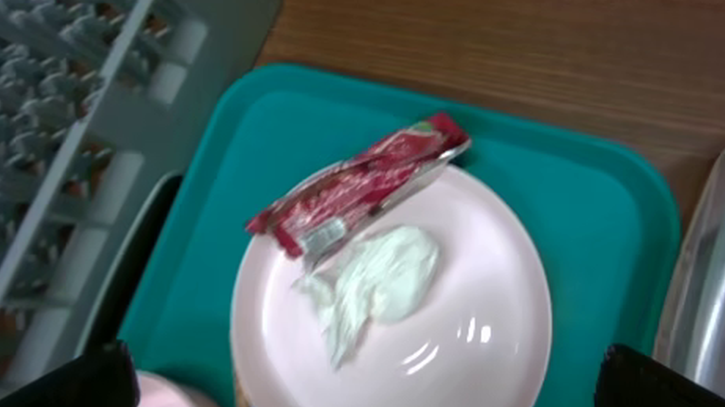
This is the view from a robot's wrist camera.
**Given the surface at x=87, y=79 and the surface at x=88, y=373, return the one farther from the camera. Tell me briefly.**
The surface at x=87, y=79, I'd say.

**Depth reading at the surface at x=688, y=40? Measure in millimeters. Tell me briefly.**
Looks like 295 millimetres.

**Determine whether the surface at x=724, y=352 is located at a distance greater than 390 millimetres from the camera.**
No

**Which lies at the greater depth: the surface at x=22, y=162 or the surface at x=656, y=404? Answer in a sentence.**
The more distant is the surface at x=22, y=162.

